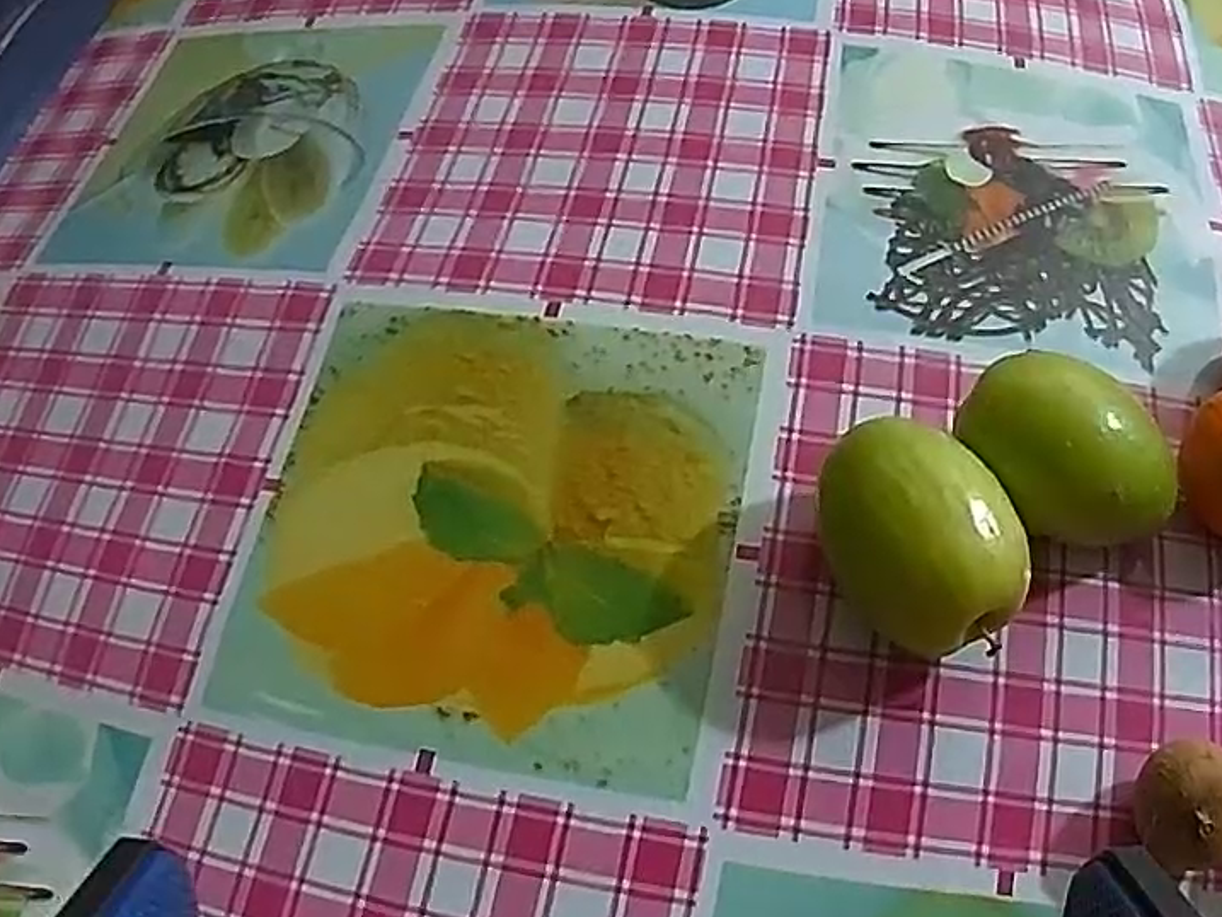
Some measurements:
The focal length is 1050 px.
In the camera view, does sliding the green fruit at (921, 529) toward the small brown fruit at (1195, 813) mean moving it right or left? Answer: Right.
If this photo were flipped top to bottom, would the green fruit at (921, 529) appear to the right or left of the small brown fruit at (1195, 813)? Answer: Left.
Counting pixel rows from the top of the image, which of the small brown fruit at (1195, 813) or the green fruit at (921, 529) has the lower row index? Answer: The green fruit.
